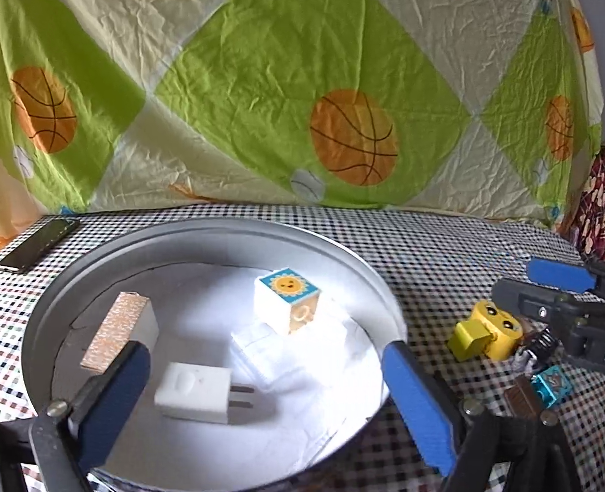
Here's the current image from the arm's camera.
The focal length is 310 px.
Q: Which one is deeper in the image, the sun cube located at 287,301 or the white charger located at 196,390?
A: The sun cube
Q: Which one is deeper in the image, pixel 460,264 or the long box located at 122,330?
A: Pixel 460,264
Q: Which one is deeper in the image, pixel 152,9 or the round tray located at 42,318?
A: Pixel 152,9
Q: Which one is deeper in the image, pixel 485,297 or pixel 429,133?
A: Pixel 429,133
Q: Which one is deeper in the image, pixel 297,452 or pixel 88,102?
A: Pixel 88,102
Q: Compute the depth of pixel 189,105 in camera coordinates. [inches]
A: 15.6 inches
